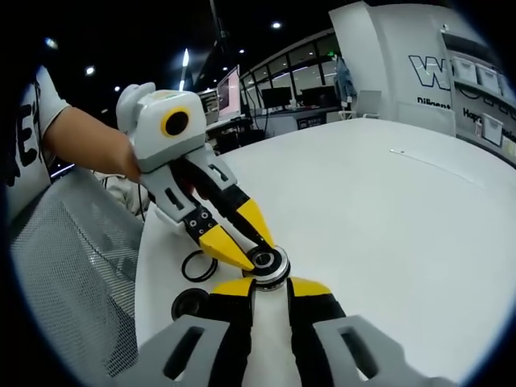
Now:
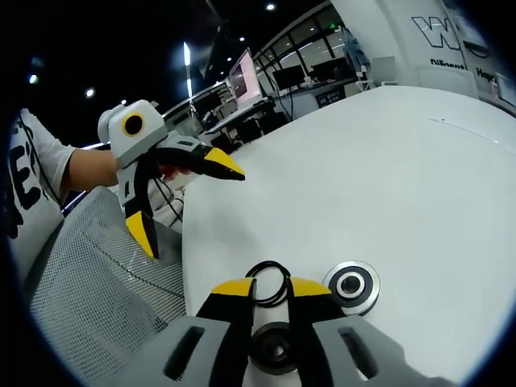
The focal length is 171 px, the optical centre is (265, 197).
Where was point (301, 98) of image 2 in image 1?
[283, 119]
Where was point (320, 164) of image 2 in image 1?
[270, 181]
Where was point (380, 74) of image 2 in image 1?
[364, 106]
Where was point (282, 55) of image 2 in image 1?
[276, 74]
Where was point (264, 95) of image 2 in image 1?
[243, 112]
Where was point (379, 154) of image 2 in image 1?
[324, 178]
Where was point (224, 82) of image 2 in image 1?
[215, 90]
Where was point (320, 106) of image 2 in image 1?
[299, 129]
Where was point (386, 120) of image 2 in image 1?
[346, 149]
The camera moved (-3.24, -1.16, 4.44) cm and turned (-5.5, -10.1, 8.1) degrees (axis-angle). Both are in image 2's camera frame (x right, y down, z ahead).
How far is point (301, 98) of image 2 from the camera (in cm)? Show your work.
Same point in image 1: (283, 119)
Lens distortion: too large to triangulate
Estimated depth ≈ 188.9 cm
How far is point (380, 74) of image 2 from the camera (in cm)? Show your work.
Same point in image 1: (364, 106)
Lens distortion: too large to triangulate
Estimated depth ≈ 136.1 cm
